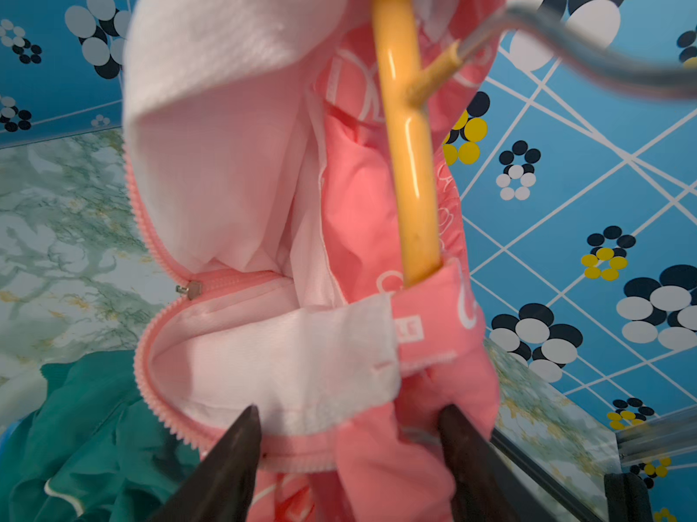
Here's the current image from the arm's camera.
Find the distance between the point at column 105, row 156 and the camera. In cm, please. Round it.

The depth is 53 cm.

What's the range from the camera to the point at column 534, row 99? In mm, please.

401 mm or so.

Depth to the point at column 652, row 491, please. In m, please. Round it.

The depth is 0.51 m.

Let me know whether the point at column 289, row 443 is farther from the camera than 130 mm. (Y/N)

N.

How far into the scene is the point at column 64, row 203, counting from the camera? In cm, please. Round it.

It's roughly 44 cm from the lens.

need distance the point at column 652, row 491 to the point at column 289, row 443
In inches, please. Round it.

Best guess: 29 in.

